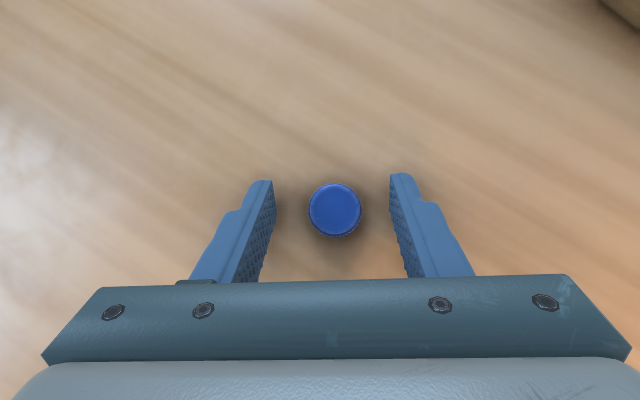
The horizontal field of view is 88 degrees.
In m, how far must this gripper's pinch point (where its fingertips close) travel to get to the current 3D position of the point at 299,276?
0.045

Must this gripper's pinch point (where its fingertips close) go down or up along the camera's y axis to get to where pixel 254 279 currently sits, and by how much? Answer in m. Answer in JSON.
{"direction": "down", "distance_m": 0.032}

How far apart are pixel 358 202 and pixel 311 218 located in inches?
0.94

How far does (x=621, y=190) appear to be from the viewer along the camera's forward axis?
0.525ft

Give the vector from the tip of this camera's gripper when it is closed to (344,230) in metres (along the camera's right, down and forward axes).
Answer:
(0.006, 0.017, -0.007)

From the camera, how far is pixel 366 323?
2.58 inches

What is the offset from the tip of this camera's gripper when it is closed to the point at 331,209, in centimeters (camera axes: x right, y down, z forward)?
(0.0, 0.7, -0.5)

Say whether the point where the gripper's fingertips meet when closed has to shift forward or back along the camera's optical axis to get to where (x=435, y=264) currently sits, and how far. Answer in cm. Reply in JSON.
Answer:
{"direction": "back", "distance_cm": 6.7}

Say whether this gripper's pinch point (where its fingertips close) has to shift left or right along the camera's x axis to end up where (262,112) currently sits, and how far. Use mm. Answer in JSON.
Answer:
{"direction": "left", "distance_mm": 37}

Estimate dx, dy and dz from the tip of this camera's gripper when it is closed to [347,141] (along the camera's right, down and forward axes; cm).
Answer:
(0.9, -2.8, 0.8)

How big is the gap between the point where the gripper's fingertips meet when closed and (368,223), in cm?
2.4

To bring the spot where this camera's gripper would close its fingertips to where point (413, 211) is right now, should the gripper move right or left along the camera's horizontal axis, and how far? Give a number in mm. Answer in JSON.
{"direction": "right", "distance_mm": 29}

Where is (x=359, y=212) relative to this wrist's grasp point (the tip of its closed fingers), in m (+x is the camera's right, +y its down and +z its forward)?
(0.013, 0.009, -0.006)

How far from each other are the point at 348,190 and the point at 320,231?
0.024 m

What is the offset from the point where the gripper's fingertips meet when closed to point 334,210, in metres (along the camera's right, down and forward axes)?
(0.001, 0.008, -0.005)

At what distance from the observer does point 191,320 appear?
2.75 inches

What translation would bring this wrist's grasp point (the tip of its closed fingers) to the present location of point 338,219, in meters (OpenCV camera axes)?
(0.003, 0.012, -0.006)

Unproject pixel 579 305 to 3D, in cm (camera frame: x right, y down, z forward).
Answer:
(5.1, 2.1, 6.5)

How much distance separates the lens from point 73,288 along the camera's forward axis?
175 mm

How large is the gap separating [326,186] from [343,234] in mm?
24
